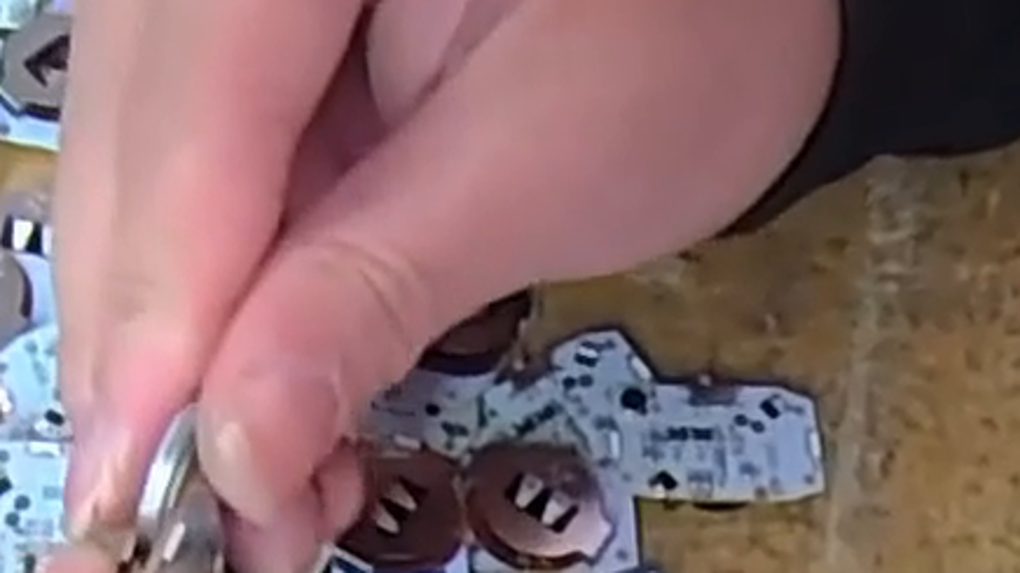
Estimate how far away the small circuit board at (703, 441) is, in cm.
23.4
